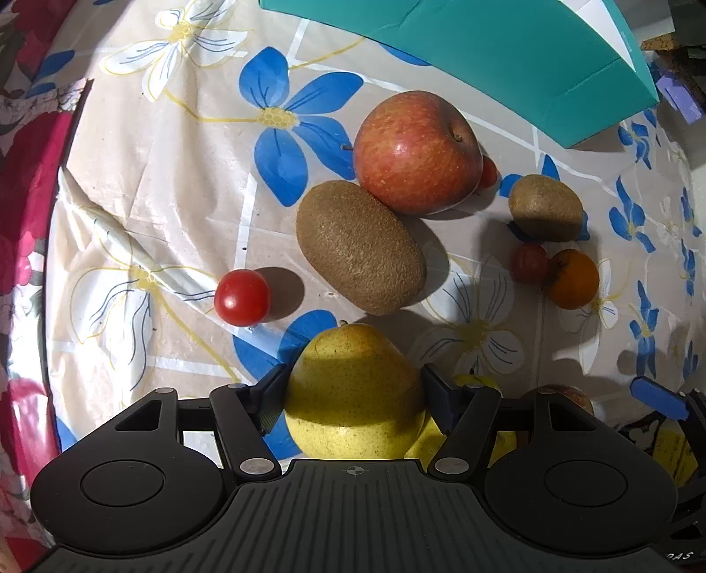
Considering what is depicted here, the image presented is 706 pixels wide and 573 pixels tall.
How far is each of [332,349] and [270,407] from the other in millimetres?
32

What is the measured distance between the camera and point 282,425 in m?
0.161

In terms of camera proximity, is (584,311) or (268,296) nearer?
(268,296)

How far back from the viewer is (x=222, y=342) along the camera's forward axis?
0.513 feet

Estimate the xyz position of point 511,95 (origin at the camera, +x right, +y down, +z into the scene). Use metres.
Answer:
(0.122, -0.149, 0.200)

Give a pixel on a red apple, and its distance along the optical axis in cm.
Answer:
(414, 152), 13.1 cm

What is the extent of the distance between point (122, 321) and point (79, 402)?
5.9 cm

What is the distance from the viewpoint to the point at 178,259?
0.498 feet

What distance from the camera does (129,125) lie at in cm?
14.6

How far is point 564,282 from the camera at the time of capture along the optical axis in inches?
7.19

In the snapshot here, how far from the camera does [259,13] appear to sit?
6.62 inches

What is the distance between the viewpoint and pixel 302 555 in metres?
0.039

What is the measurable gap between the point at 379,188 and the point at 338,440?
0.354 ft

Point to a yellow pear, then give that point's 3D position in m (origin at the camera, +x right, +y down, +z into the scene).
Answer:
(353,396), at (0.000, 0.036, 0.109)

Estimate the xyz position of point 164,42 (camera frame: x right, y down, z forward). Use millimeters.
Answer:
(-129, -170, 149)

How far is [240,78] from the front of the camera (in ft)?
0.539

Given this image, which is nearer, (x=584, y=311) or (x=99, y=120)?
(x=99, y=120)

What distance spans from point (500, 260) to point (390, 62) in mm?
157
